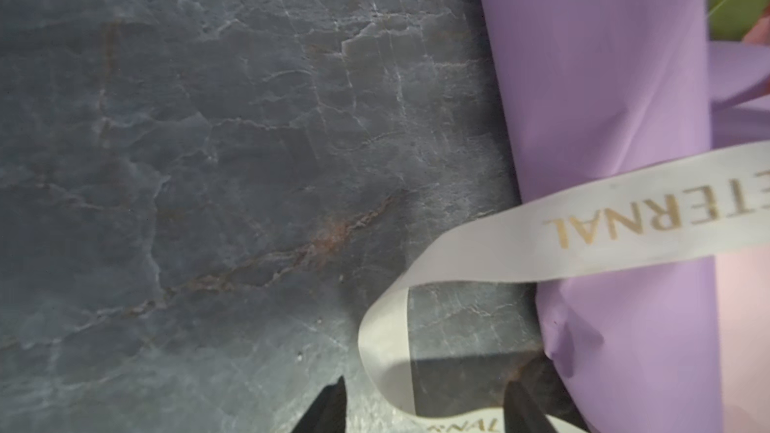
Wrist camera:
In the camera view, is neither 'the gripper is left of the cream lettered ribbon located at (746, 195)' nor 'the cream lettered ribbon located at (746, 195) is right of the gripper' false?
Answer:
yes
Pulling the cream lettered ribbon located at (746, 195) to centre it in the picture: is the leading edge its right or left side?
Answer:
left
